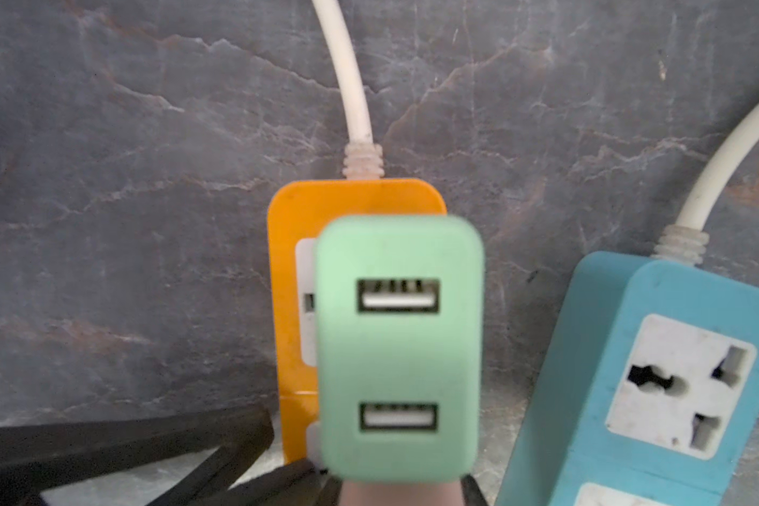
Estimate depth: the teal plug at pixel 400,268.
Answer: Approx. 5.2 cm
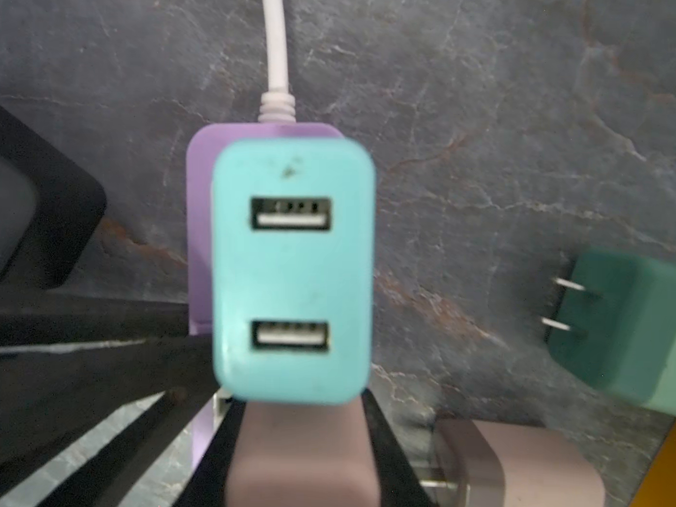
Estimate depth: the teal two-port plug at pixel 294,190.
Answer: Approx. 4.9 cm
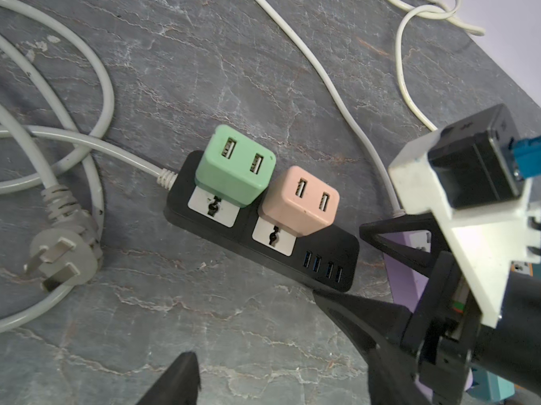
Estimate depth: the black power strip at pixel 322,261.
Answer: Approx. 21.7 cm
